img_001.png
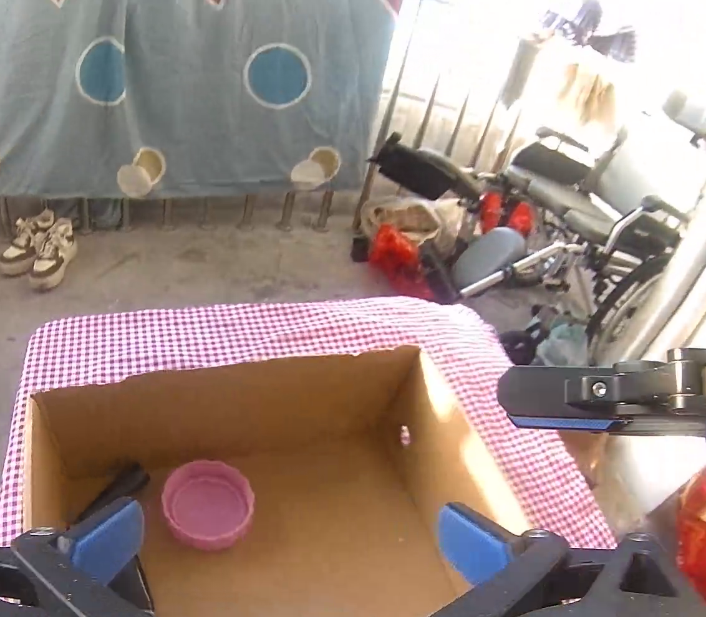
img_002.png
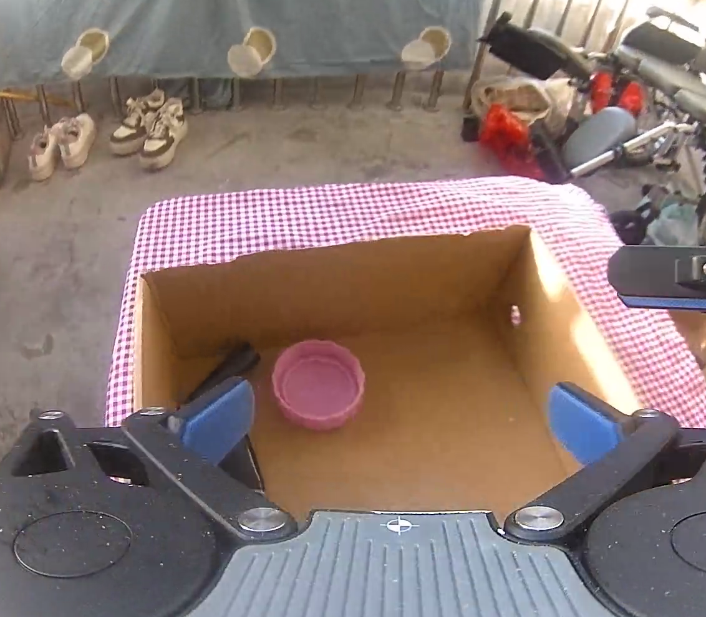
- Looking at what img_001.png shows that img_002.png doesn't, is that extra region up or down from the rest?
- up
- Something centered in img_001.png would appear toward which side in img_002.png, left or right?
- right
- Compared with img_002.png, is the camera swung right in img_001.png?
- yes
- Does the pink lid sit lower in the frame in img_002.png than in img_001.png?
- no
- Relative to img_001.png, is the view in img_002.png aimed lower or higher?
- lower
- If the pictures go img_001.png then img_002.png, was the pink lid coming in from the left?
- yes
